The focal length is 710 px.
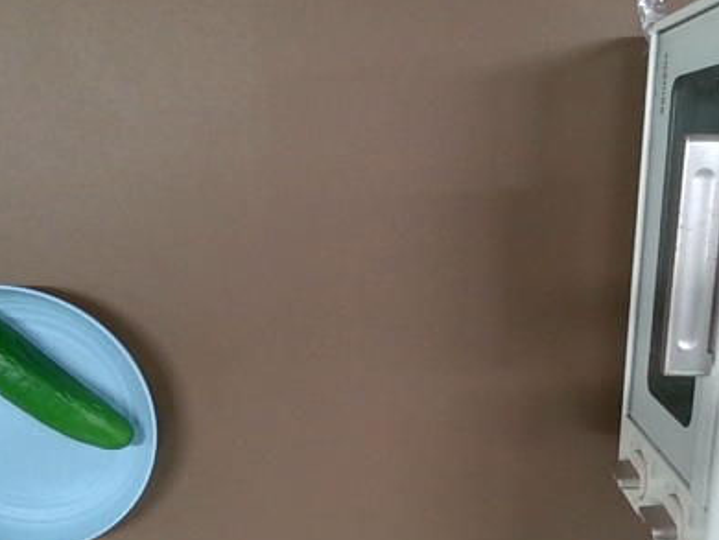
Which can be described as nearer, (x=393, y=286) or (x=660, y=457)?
(x=660, y=457)

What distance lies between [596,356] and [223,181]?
334 mm

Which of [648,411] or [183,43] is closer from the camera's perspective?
[648,411]

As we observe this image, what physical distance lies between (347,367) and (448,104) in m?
0.225

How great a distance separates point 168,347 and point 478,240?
26.6 cm

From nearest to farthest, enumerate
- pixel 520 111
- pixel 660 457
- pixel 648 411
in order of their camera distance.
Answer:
pixel 660 457
pixel 648 411
pixel 520 111

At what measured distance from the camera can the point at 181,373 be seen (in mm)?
595

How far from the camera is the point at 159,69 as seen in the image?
56.0 cm

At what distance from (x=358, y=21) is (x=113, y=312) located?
0.976 ft

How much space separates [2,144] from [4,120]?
0.058 feet

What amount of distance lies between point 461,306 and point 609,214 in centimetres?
14.0

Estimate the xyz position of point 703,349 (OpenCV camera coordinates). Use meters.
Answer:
(0.193, 0.044, 0.379)

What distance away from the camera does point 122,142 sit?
570 mm

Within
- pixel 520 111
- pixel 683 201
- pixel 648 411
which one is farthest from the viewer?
pixel 520 111

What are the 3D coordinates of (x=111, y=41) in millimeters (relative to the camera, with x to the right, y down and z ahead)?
(-181, -167, 559)

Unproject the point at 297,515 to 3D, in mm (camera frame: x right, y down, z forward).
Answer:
(-54, 214, 611)

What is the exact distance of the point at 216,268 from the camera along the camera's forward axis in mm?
581

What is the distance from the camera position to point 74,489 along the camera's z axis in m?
0.608

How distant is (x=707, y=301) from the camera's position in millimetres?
375

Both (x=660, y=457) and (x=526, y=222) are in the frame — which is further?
(x=526, y=222)

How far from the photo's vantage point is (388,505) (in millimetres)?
607

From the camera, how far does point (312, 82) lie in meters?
0.557

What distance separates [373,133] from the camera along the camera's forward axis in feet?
1.838
